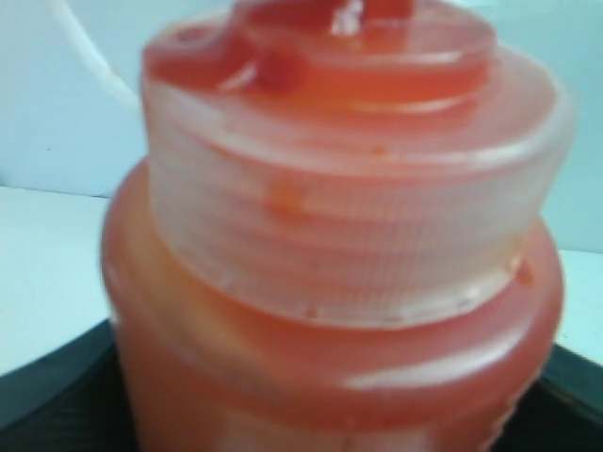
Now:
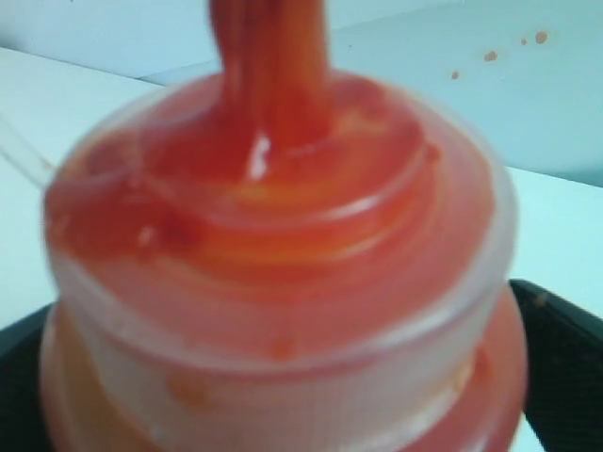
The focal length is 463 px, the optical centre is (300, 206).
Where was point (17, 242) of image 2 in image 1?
[34, 304]
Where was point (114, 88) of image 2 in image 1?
[86, 204]
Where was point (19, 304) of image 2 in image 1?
[42, 336]
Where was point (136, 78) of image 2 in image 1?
[101, 196]
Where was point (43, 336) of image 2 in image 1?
on the gripper
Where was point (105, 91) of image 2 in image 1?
[80, 206]
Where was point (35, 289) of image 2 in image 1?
[51, 328]
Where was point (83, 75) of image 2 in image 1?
[62, 197]
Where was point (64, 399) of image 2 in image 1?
on the gripper
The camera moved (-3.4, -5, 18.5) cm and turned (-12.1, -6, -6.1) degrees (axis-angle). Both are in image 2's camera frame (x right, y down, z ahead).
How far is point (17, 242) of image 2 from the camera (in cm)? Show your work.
Match in image 1: (34, 304)
Lens distortion: small
With the camera's turn undone = (34, 304) rotated by (12.1, 6, 6.1) degrees = (95, 178)
Parallax in x = 95 − 17 = 78 px
Pixels from centre = 95 − 300 = -205 px
Depth = (focal length × move right − pixels from centre × move ahead) / parallax = (463 × (-3.4) − (-205) × 18.5) / 78 = (-1574.2 − (-3792.5)) / 78 = 2218.3 / 78 = 28.4 cm
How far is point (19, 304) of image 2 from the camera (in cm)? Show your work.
Match in image 1: (42, 336)
Lens distortion: small
With the camera's turn undone = (42, 336) rotated by (12.1, 6, 6.1) degrees = (102, 208)
Parallax in y = 208 − 304 = -96 px
Pixels from centre = 208 − 206 = 2 px
Depth = (focal length × move down − pixels from centre × move ahead) / parallax = (463 × (-5) − 2 × 18.5) / (-96) = (-2315 − 37) / (-96) = -2352 / (-96) = 24.5 cm
